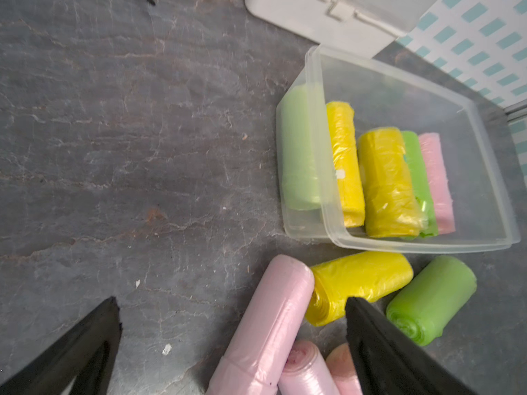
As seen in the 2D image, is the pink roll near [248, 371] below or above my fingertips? below
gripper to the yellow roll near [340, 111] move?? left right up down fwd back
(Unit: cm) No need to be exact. 14cm right, then 3cm up, then 23cm forward
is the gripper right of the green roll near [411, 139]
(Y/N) N
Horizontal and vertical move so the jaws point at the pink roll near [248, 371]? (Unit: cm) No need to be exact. 1cm right, then 12cm down
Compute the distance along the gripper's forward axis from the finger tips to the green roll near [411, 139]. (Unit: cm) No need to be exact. approx. 26cm
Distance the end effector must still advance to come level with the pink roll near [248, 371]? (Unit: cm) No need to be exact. approx. 4cm
